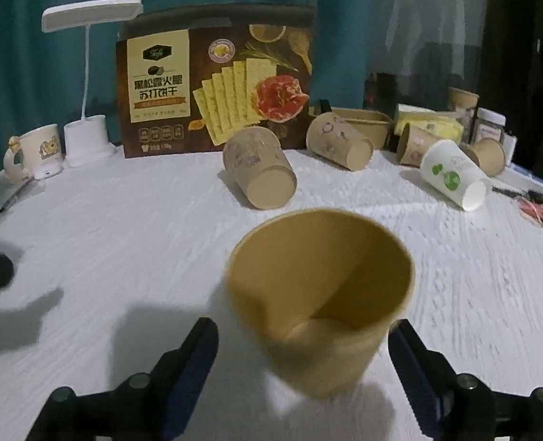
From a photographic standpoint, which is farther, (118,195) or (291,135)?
(291,135)

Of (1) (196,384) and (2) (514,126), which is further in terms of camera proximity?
(2) (514,126)

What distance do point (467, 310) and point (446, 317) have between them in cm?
2.3

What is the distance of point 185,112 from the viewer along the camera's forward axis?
1.486 feet

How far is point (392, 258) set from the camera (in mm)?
127

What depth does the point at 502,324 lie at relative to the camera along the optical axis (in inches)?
6.38

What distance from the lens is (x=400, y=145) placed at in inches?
18.23

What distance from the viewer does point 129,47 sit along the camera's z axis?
1.263ft

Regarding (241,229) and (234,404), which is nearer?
(234,404)

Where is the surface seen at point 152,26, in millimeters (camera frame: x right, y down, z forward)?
(-201, -317, 371)

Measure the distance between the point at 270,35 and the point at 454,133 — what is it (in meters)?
0.353

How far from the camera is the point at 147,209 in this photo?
0.314 metres

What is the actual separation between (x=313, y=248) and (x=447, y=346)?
0.116m

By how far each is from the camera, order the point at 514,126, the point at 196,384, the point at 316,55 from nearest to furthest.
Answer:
1. the point at 196,384
2. the point at 316,55
3. the point at 514,126

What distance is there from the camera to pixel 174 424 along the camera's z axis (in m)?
0.065

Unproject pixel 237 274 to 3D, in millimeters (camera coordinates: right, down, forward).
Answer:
(-14, 22, 119)

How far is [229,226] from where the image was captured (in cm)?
28.4

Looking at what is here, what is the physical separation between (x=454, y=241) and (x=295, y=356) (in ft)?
0.780

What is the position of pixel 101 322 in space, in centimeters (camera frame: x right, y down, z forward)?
(-12.3, 6.9, 17.6)

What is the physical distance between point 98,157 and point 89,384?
468mm

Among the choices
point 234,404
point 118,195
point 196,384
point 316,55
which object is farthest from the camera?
point 316,55

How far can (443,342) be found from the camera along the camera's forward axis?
158mm

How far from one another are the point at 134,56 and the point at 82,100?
8.38 inches
